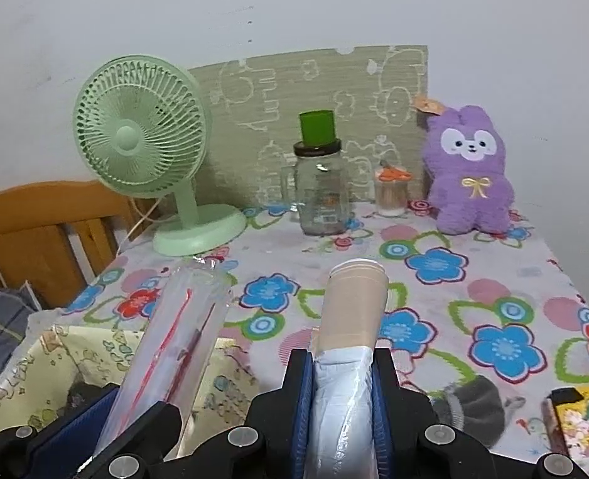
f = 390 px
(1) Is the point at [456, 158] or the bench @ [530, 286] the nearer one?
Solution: The bench @ [530, 286]
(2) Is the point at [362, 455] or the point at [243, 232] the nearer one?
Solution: The point at [362, 455]
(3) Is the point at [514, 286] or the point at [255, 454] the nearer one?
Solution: The point at [255, 454]
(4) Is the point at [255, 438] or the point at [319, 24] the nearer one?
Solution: The point at [255, 438]
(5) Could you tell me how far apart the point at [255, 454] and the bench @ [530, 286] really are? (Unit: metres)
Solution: 0.444 m
